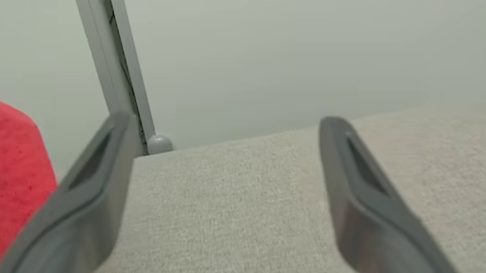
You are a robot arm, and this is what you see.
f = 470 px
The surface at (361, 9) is 3.8 cm above the work surface.
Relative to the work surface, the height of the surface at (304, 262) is 0.0 cm.
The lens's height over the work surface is 20.4 cm.
